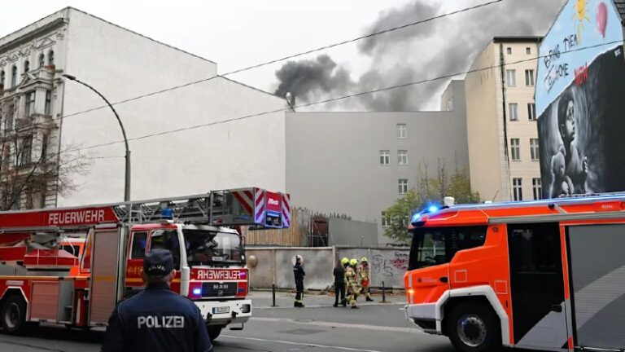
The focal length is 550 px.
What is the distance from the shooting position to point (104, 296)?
35.2 ft

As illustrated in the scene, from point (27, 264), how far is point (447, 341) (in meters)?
9.52

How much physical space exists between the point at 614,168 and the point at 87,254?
18.2 meters

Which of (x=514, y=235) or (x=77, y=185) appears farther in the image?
(x=77, y=185)

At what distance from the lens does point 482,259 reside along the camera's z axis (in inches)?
377

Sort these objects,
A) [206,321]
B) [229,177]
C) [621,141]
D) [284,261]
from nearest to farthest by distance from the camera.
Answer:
1. [206,321]
2. [621,141]
3. [284,261]
4. [229,177]

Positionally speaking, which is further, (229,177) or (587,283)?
(229,177)

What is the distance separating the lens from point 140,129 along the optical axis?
41125mm

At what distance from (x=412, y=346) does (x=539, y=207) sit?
3803 mm

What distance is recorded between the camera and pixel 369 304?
20.4 meters

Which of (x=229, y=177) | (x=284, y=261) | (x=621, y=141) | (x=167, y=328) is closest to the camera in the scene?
(x=167, y=328)

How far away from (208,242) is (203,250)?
0.23 meters

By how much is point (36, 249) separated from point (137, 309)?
10.9 m

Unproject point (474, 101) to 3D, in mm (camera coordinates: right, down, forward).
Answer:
(14952, -6892, 51312)

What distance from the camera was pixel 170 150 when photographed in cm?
4356

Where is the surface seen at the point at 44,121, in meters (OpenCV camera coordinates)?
(-17.19, -3.52, 35.53)

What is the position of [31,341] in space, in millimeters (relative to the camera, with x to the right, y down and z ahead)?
(-5737, 3379, 11312)

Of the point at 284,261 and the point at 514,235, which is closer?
the point at 514,235

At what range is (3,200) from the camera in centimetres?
3102

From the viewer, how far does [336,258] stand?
80.5ft

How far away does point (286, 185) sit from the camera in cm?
5600

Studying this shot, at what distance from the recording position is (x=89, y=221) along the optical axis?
38.8 ft

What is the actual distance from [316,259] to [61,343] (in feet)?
48.5
